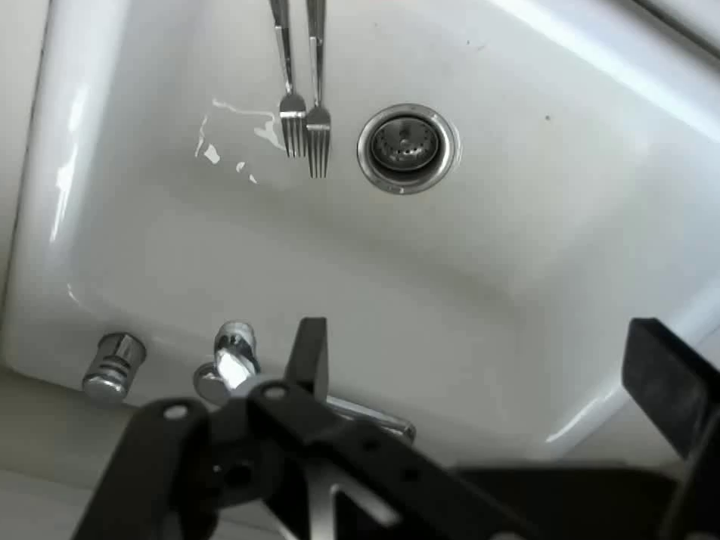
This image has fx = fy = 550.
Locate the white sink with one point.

[377, 285]

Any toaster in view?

no

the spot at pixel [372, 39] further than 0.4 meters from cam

yes

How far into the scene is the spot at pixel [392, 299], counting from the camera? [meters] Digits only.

0.715

